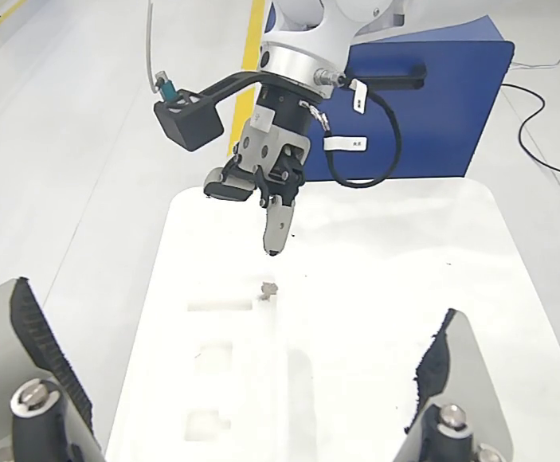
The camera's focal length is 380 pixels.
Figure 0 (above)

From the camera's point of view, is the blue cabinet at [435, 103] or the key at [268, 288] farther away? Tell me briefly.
That's the blue cabinet.
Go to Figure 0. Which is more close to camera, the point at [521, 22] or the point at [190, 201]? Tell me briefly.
I'd say the point at [190, 201].
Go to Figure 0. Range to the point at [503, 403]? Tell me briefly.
Looks like 46.1 centimeters.
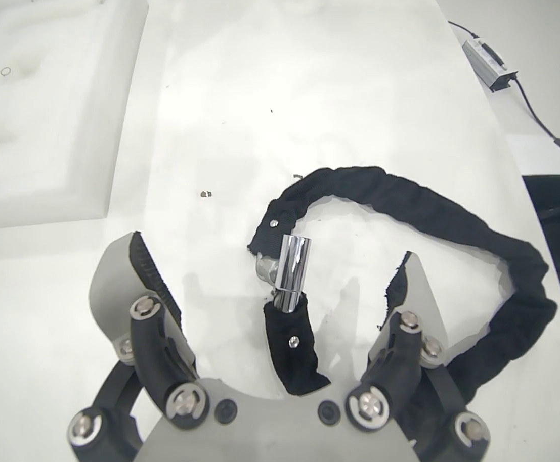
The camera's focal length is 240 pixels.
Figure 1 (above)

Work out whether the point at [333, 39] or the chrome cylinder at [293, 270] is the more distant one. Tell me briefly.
Looks like the point at [333, 39].
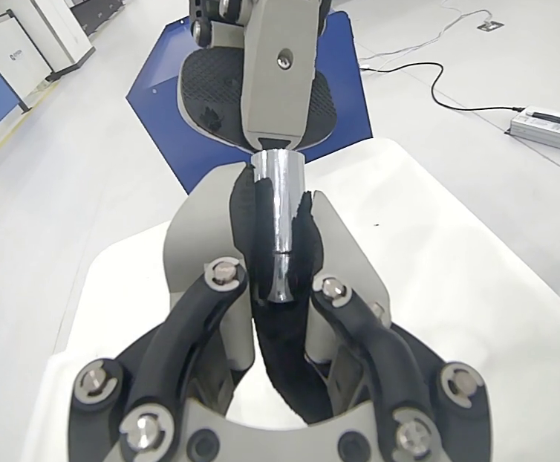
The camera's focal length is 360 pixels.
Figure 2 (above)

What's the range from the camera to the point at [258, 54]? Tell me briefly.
Its depth is about 10.5 centimeters.
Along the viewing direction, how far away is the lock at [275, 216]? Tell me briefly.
11.6 centimeters.
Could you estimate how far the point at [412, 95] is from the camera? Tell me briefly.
Roughly 184.8 centimeters.
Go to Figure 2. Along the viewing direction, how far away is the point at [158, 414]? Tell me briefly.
Looks like 6.5 centimeters.
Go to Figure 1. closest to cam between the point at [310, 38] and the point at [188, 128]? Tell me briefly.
The point at [188, 128] is the nearer one.
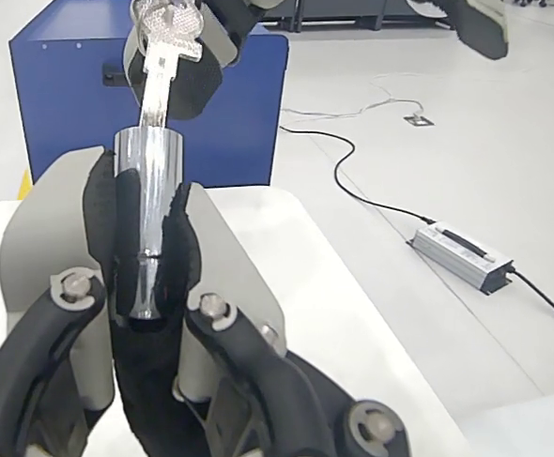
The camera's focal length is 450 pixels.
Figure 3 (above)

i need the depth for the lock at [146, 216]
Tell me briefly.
Maybe 11.0 centimeters.
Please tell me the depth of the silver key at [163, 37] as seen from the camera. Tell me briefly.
Approximately 13.1 centimeters.
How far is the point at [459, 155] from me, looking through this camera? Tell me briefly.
238.4 centimeters, roughly.
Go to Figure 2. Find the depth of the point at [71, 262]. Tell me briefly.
It's roughly 175.0 centimeters from the lens.
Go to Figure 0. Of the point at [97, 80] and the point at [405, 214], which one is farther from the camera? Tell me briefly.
The point at [97, 80] is deeper.
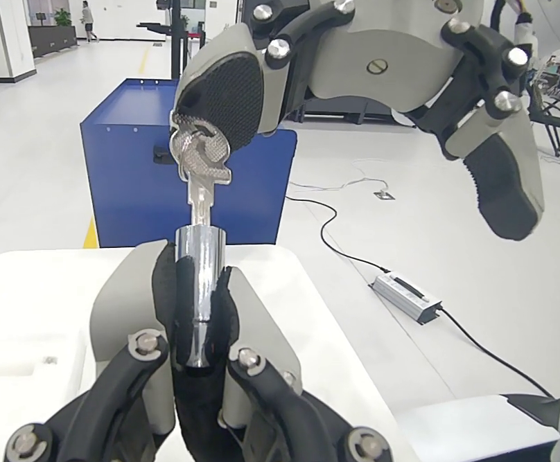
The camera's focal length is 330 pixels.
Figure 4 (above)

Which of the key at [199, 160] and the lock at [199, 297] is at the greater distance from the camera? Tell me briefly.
The key is further away.
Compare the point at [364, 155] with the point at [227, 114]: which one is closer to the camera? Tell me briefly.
The point at [227, 114] is closer to the camera.
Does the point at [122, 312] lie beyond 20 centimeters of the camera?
no
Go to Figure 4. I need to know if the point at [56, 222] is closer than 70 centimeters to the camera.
no
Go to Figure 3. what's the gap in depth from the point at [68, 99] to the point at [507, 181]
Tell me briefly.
Around 160.6 centimeters, I think.
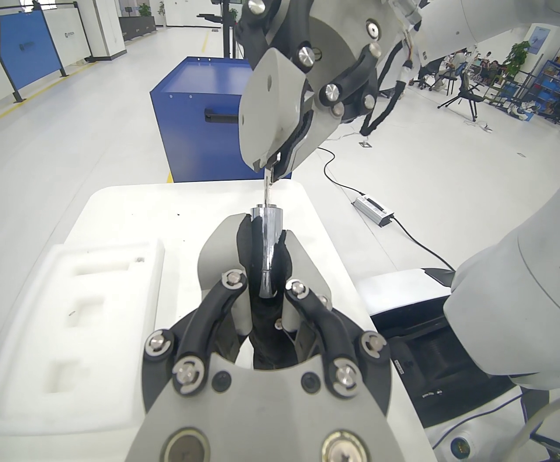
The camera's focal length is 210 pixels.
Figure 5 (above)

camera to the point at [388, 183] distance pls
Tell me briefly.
186.5 centimeters or so.
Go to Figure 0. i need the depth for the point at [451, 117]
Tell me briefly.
Looks like 74.5 centimeters.
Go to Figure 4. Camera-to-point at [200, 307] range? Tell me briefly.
The point at [200, 307] sits about 10.6 centimeters away.
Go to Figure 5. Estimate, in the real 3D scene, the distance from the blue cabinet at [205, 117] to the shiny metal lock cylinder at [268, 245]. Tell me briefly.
I'd say 56.4 centimeters.
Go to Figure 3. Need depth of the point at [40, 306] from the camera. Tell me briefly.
8.0 centimeters or so.
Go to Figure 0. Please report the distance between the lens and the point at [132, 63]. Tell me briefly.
Roughly 258.1 centimeters.
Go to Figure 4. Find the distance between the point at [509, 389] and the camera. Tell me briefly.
Its depth is about 130.0 centimeters.
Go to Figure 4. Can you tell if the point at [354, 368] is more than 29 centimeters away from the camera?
yes
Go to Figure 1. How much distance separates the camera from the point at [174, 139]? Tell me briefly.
It's 22.2 centimeters away.
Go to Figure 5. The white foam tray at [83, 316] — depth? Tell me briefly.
Depth: 31.0 centimeters.
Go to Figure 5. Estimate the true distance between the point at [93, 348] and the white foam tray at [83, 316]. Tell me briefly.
Best guess: 6.1 centimeters.
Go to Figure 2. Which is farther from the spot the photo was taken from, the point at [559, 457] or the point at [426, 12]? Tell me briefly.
The point at [426, 12] sits farther back.
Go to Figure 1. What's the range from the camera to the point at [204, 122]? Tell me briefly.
Estimated at 22.9 centimeters.
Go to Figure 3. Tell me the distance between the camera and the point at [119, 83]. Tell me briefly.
Approximately 59.2 centimeters.
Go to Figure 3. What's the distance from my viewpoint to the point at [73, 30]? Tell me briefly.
66.1 centimeters from the camera.
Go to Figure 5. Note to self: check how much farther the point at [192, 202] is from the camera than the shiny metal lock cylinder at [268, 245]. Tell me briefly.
It's 44.7 centimeters deeper.
